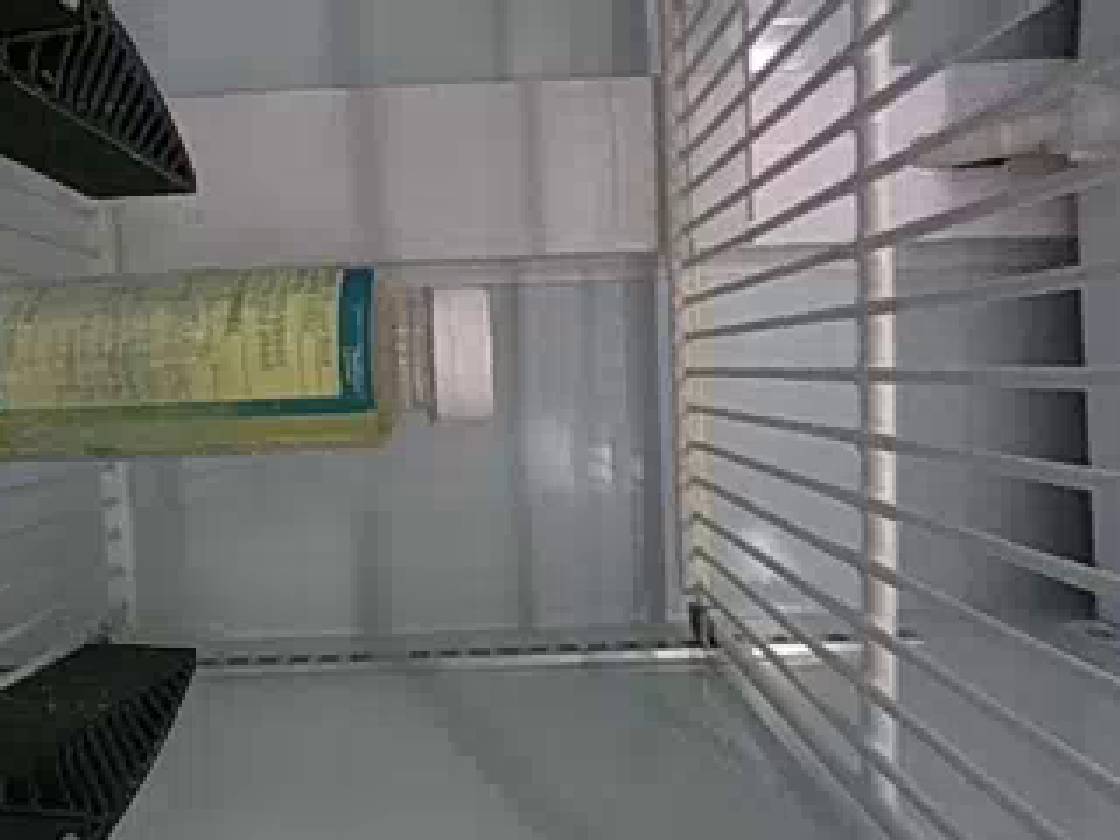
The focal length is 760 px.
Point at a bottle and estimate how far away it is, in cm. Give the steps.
Position in the image: (197, 362)
Edges: (171, 275), (178, 454)
Span in the image = sqrt((178 - 171)^2 + (454 - 275)^2) = 179 px
True span ≈ 5.2 cm
Distance = focal length * true span / span in the image = 760 * 5.2 / 179 = 22.1 cm
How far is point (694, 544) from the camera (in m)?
0.366
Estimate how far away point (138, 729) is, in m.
0.151
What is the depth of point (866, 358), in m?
0.200
